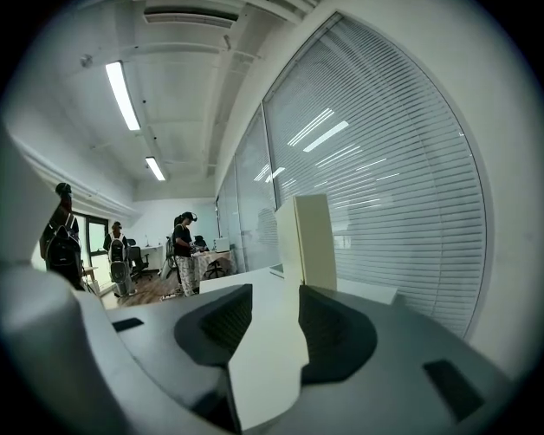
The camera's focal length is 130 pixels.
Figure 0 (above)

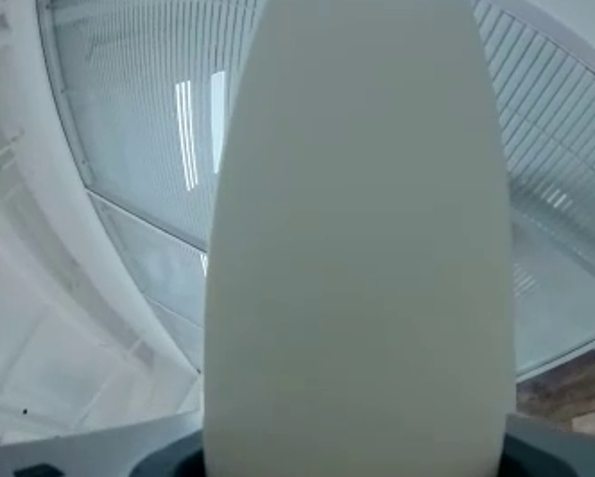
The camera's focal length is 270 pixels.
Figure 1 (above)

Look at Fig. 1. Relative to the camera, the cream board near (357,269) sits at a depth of 0.06 meters.
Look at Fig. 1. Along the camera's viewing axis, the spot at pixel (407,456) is 0.05 meters out.
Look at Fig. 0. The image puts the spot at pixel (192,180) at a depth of 4.22 meters.
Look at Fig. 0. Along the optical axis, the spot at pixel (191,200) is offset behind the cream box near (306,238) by 3.94 meters.
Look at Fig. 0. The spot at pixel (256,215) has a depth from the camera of 1.38 meters.
